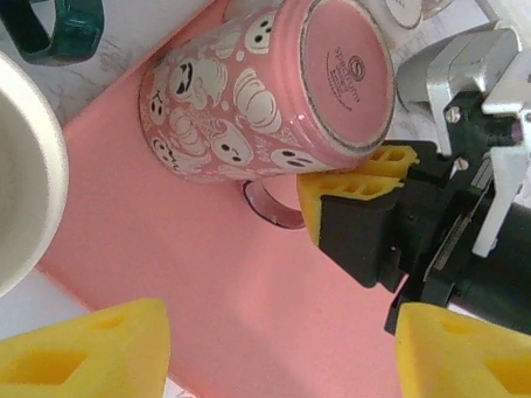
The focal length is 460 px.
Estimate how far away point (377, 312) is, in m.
0.41
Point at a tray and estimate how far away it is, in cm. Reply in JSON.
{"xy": [283, 347], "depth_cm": 32.5}
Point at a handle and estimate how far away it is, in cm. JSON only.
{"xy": [72, 43], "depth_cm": 15.0}
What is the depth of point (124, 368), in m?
0.07
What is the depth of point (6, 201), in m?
0.15
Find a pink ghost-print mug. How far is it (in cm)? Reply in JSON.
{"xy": [283, 91], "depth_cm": 18.4}
